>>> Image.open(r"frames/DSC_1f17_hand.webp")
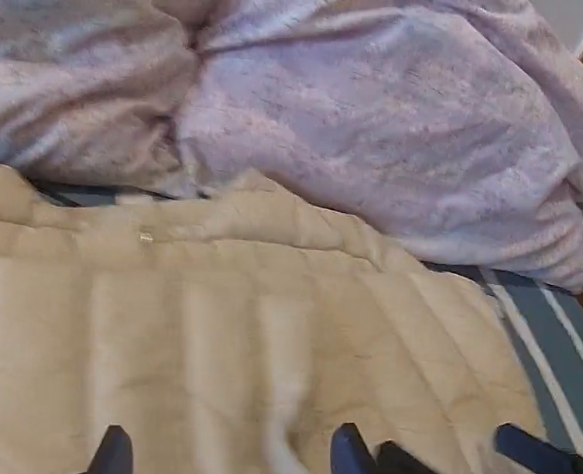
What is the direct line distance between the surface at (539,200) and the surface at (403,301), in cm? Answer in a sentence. My estimate is 22.4 centimeters.
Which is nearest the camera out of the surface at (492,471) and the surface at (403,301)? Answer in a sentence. The surface at (492,471) is the nearer one.
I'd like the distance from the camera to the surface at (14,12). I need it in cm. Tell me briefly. 25.6 centimeters from the camera.
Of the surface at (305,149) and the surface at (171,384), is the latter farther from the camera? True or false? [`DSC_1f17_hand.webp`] false
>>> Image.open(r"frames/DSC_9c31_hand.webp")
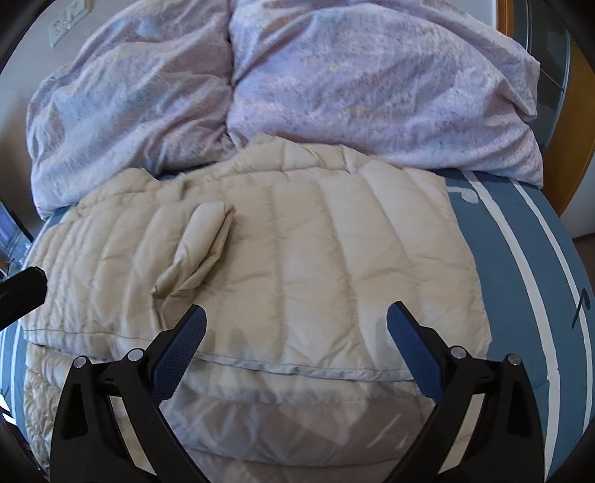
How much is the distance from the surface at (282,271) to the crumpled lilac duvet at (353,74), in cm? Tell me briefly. approx 23.2 centimeters
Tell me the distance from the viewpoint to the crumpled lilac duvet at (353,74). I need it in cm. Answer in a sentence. I'd say 20.8 centimeters.
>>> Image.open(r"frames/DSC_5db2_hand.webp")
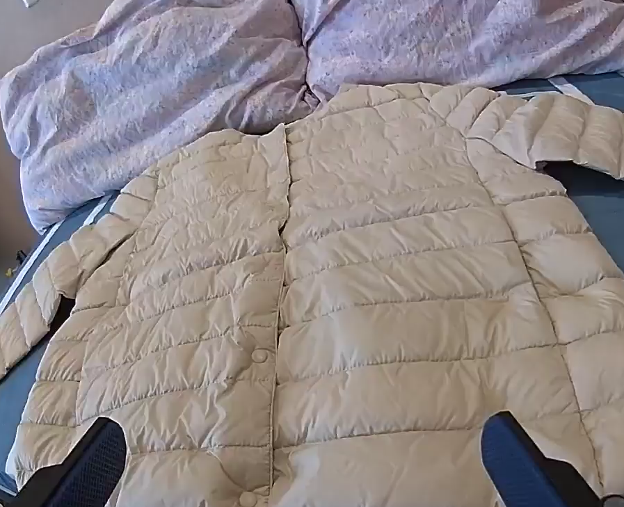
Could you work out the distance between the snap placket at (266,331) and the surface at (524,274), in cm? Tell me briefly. Best guess: 18.5 centimeters.
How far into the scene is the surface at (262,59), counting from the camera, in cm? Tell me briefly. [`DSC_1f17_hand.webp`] Depth: 36.9 centimeters.
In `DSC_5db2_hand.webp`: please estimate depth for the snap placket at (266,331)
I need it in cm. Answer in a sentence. The depth is 29.7 centimeters.
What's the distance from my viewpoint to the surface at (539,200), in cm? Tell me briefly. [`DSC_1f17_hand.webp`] Maybe 44.3 centimeters.
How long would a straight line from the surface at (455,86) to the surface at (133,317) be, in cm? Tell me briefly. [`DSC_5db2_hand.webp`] Straight line: 48.6 centimeters.
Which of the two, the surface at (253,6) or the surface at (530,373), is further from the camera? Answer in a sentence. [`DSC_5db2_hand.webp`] The surface at (253,6) is farther.
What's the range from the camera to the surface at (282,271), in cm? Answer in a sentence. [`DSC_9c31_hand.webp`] The surface at (282,271) sits about 15.9 centimeters away.
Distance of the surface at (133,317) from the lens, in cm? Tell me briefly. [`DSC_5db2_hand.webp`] Somewhere near 36.7 centimeters.
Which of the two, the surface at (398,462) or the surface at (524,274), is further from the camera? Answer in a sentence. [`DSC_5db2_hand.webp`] The surface at (524,274) is deeper.
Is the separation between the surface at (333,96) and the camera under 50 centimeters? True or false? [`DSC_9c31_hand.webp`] true
